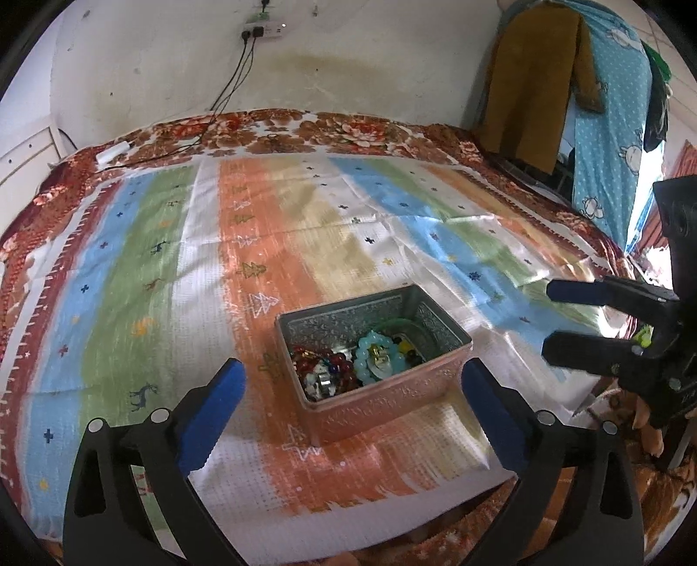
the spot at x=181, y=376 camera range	202 mm
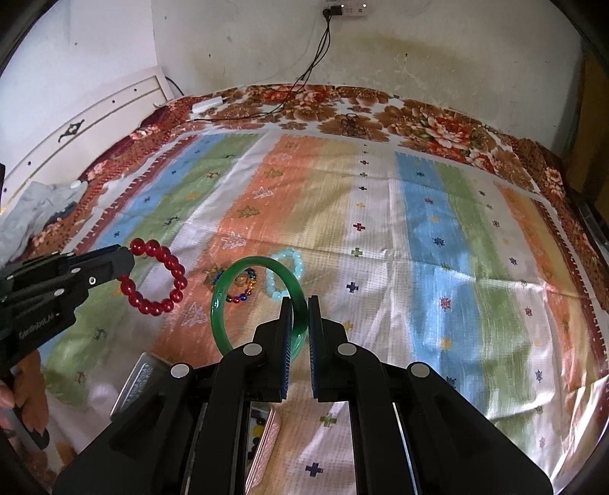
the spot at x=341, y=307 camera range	286 mm
